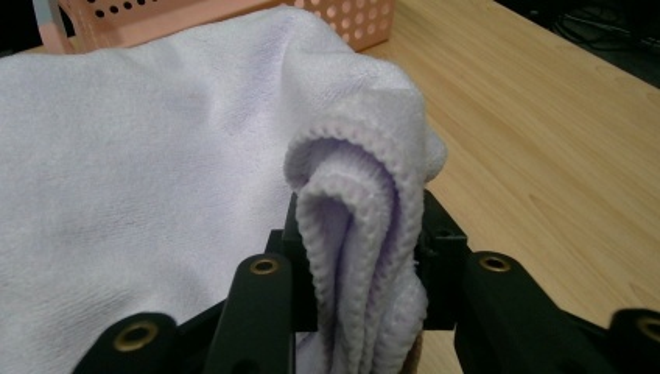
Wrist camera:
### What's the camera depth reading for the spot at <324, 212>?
2.7 in

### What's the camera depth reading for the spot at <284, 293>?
2.5 in

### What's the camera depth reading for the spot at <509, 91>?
12.0 in

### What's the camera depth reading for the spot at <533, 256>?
8.5 in

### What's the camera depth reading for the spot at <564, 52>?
13.1 in

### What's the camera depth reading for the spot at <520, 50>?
13.3 in

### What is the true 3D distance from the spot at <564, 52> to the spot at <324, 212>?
15.0 in

